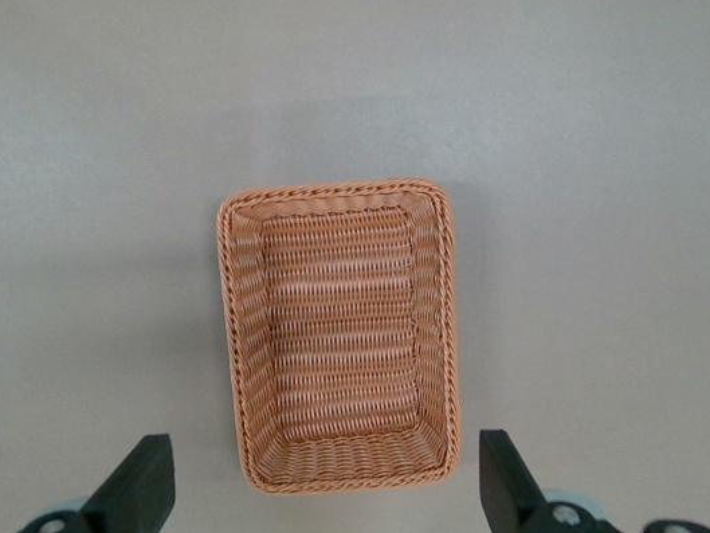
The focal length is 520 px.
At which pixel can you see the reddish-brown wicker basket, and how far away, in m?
(337,347), 0.619 m

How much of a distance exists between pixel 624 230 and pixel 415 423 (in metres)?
0.338

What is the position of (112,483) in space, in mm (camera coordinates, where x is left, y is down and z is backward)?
(56, 50, -122)

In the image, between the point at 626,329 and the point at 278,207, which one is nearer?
the point at 278,207

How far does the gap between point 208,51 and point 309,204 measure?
20.4 cm

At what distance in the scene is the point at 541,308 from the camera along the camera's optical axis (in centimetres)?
61.6

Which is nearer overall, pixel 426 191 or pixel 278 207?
pixel 426 191

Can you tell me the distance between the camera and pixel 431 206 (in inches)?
21.44

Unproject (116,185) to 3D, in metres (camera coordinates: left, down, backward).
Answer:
(0.274, -0.093, -0.595)

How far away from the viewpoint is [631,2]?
559mm

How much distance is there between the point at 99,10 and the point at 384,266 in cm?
42.6

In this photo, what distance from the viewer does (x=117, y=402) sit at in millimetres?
637

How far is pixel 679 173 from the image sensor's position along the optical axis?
58.9 centimetres

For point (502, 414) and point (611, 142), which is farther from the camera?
point (502, 414)

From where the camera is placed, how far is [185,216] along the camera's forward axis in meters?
0.600

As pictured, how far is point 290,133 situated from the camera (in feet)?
1.917

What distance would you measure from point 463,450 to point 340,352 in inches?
7.84

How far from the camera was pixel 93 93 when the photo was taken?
578 millimetres
